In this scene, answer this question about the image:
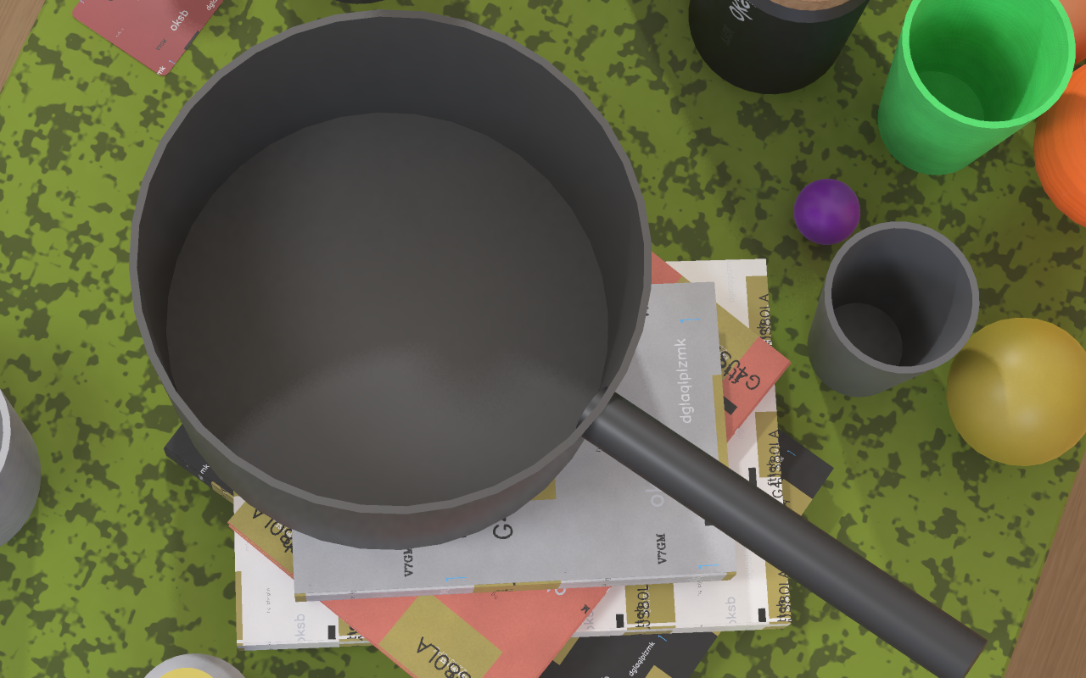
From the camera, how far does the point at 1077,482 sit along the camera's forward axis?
1.829m

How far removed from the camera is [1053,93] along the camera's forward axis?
108.0cm

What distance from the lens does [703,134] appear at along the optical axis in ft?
3.858

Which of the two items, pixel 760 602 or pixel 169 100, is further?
pixel 169 100

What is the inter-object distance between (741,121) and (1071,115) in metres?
0.153

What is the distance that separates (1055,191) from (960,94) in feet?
0.246

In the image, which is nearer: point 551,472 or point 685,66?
point 551,472

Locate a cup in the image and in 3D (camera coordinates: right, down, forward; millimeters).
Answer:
(971, 78), at (202, -123, 1180)

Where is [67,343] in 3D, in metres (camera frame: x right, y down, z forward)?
(-0.215, 0.002, 1.131)

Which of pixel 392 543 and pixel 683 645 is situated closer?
pixel 392 543

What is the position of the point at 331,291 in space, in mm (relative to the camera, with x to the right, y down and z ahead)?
(-90, -20, 1068)

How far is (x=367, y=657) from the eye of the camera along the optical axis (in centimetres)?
110.9

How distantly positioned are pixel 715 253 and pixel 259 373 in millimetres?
232

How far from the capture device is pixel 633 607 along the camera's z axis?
108.3 cm

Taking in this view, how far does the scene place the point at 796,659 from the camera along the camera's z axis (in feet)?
3.685

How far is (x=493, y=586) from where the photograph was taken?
3.448ft

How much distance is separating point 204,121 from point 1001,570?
419mm

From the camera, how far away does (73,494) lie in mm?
1116
